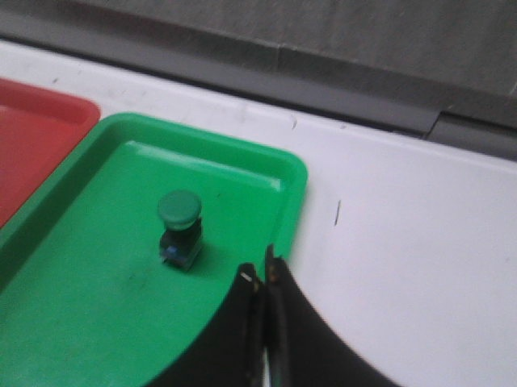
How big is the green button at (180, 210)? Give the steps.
True size ≈ 3.6 cm
Opposite edges: (157, 210), (200, 210)
Size in the image = 200 - 157 = 43 px
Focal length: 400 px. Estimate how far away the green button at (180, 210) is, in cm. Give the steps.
Depth = focal length · true size / size in the image = 400 · 3.6 / 43 = 33.5 cm
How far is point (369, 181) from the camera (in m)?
0.495
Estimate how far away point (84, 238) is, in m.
0.397
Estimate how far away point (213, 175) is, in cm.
47.5
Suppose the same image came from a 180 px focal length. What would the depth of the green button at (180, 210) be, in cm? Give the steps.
Depth = focal length · true size / size in the image = 180 · 3.6 / 43 = 15.1 cm
